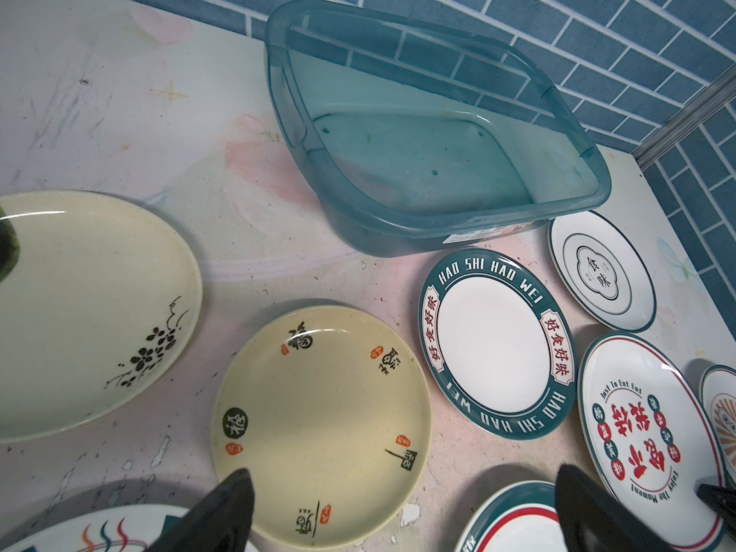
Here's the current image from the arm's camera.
Operator: Sideways distance, fingertips to the larger yellow plate near (x=77, y=310)? (Unit: cm) No need to be exact. Spell it out.
Robot: Twenty-one centimetres left
Operator: Sideways distance, fingertips to the small pale yellow plate near (x=322, y=420)? (Unit: cm) No need to be exact. Spell it out.
Robot: Six centimetres left
Operator: Sideways distance, fingertips to the teal plastic bin near (x=307, y=144)? (Unit: cm) No need to be exact. Spell it out.
Robot: Seven centimetres left
Operator: if the hand moves 40 centimetres straight ahead, does it still fall short of the teal plastic bin near (x=307, y=144)
Robot: Nope
Operator: Along the approach direction, how far is the small pale yellow plate near (x=322, y=420) past the fingertips? (Unit: cm) No need to be exact. Spell it out.
Robot: Ten centimetres
Operator: Approach-axis distance from fingertips to the larger yellow plate near (x=77, y=310), please. (Unit: cm) No need to be exact. Spell it out.
Robot: Eleven centimetres
Operator: How big a vertical shift, in the gripper's own frame, aims the gripper at the teal plastic bin near (x=307, y=144)? (Unit: cm) No need to be exact. Spell it out.
Robot: Eight centimetres up
